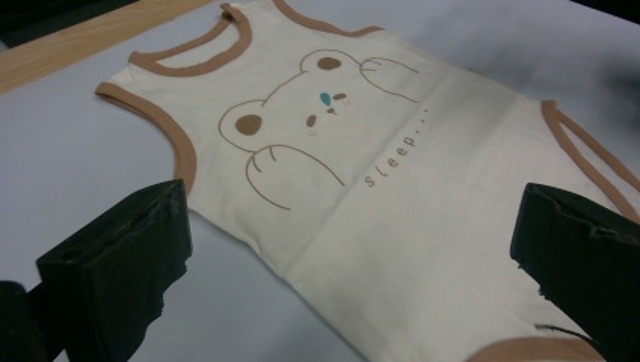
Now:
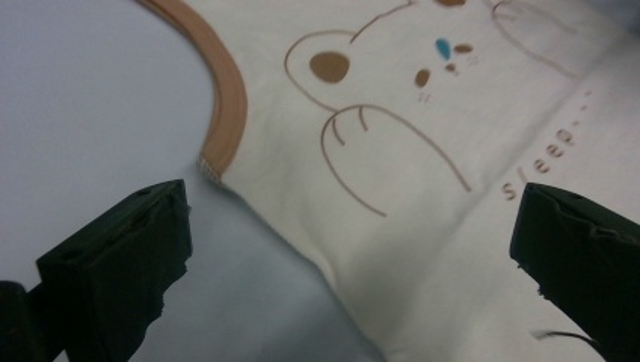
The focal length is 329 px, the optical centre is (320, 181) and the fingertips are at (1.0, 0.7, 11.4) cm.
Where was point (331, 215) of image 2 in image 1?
[255, 214]
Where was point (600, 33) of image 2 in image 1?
[434, 70]
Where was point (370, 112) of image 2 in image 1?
[277, 148]
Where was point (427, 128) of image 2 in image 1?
[315, 152]
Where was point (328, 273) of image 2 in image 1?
[255, 247]
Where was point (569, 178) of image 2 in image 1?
[411, 167]
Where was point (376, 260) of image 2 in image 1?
[284, 235]
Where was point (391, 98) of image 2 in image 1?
[291, 137]
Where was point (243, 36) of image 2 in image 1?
[189, 115]
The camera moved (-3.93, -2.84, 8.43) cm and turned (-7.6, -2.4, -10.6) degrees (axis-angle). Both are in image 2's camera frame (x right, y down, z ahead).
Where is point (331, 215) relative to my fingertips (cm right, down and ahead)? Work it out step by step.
Match in image 1: (255, 214)
Lens distortion: small
With the camera's turn undone = (255, 214) rotated by (7.6, 2.4, 10.6) degrees = (268, 159)
Shift in x = 268 - 331 = -63 px
Pixels from centre = 268 - 320 = -52 px
Depth = (focal length × move right - pixels from centre × move ahead) / shift = (329 × (-3.93) - (-52) × 8.43) / (-63) = (-1292.97 - (-438.36)) / (-63) = -854.61 / (-63) = 13.6 cm
Right of the camera = (x - centre x) × depth / focal length = (331 - 320) × 13.6 / 329 = 0.5 cm
Down from the camera = (y - centre y) × depth / focal length = (215 - 181) × 13.6 / 329 = 1.4 cm
Offset = (right, down, depth) - fingertips = (0.5, 1.4, 13.6) - (1.0, 0.7, 11.4) = (-0.5, 0.7, 2.2) cm
Between the fingers? no
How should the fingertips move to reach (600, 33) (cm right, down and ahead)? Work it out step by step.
Match in image 1: (434, 70)
Lens distortion: small
With the camera's turn undone = (434, 70) rotated by (7.6, 2.4, 10.6) degrees = (480, 43)
Shift in x = 480 - 600 = -120 px
Pixels from centre = 480 - 320 = 160 px
Depth = (focal length × move right - pixels from centre × move ahead) / shift = (329 × (-3.93) - 160 × 8.43) / (-120) = (-1292.97 - 1348.8) / (-120) = -2641.77 / (-120) = 22.0 cm
Right of the camera ≈ 18.9 cm
Down from the camera ≈ -10.0 cm
Offset = (right, down, depth) - fingertips = (18.9, -10.0, 22.0) - (1.0, 0.7, 11.4) = (17.9, -10.7, 10.6) cm
Between the fingers? no
